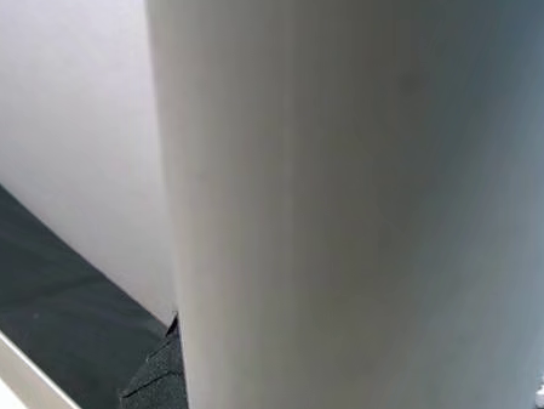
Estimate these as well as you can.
Estimate the camera's range to the spot at x=90, y=94. (in cm) Leave out the unit. 60.7
Depth estimate for the spot at x=101, y=57, please. (in cm) Leave out the unit. 60.2
Compare the depth of the spot at x=68, y=114 and the spot at x=281, y=73. Which is farther? spot at x=68, y=114
How much distance separates the camera from the spot at x=89, y=163? (in cm) Leave out the unit. 61.3
Could you estimate how far the spot at x=199, y=164 is from the camera? (in cm) Leave out the unit. 4.7
Depth reading at the spot at x=434, y=396? (in cm) Leave out the unit. 4.9
